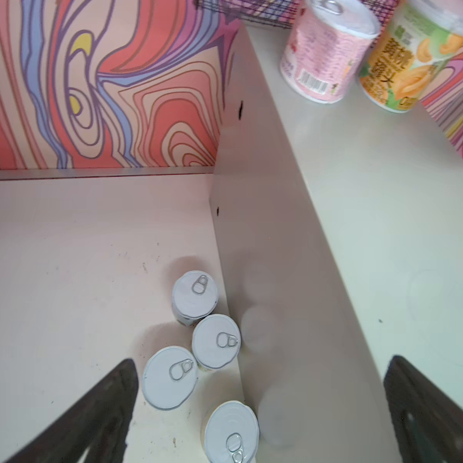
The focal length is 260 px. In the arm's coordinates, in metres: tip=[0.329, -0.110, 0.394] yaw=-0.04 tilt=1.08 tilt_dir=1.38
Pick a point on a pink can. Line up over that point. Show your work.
Pink can: at (336, 29)
Spot straight below the gripper: (188, 407)
Error right in the image ≈ 0.058 m
Error up in the image ≈ 0.232 m
Image right, in the arm's axes = (cos(yaw), sin(yaw)) = (cos(-0.04), sin(-0.04)) = (0.999, -0.040)
Image up, in the arm's axes = (-sin(yaw), cos(yaw)) = (0.040, 0.999)
Move = error right × image right + error up × image up = 0.058 × (0.999, -0.040) + 0.232 × (0.040, 0.999) = (0.067, 0.229) m
Goal = tip + move = (0.329, -0.110) + (0.067, 0.229) = (0.396, 0.119) m
Distance to move = √(0.067² + 0.229²) = 0.239 m
Already lined up (within 0.02 m)? 0.239 ≥ 0.02, so no
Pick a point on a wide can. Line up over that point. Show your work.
Wide can: at (428, 29)
Spot straight below the gripper: (188, 407)
Error right in the image ≈ 0.146 m
Error up in the image ≈ 0.256 m
Image right, in the arm's axes = (cos(yaw), sin(yaw)) = (cos(-0.04), sin(-0.04)) = (0.999, -0.040)
Image up, in the arm's axes = (-sin(yaw), cos(yaw)) = (0.040, 0.999)
Move = error right × image right + error up × image up = 0.146 × (0.999, -0.040) + 0.256 × (0.040, 0.999) = (0.156, 0.250) m
Goal = tip + move = (0.329, -0.110) + (0.156, 0.250) = (0.485, 0.140) m
Distance to move = √(0.156² + 0.250²) = 0.295 m
Already lined up (within 0.02 m)? 0.295 ≥ 0.02, so no
